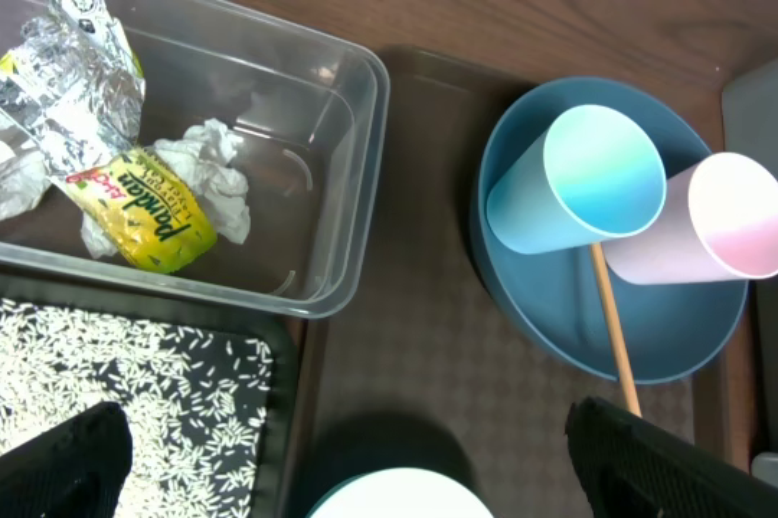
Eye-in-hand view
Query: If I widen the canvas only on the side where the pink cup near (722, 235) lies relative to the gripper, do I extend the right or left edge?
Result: Right
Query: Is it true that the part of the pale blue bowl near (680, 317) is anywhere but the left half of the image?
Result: Yes
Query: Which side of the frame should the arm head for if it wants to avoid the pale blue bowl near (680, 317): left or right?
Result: Left
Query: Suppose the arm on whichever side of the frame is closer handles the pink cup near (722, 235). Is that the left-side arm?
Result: No
